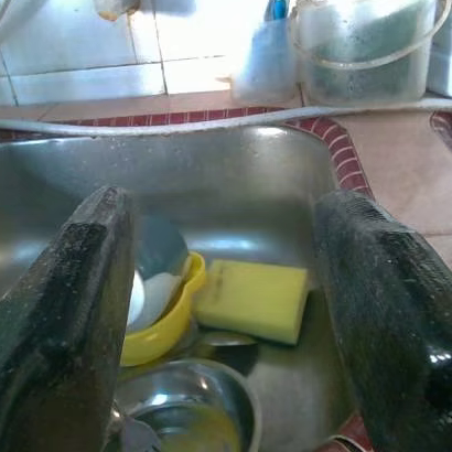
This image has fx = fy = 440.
Prompt: In this image, is the sponge narrower than 6 centimeters? True or false?
Response: false

Prompt: Is the dirty round dish at (201, 407) nearer to the camera than the sponge, or the other way round? Use a full sentence.
Response: Between the sponge and the dirty round dish at (201, 407), the one closer to the camera is the dirty round dish.

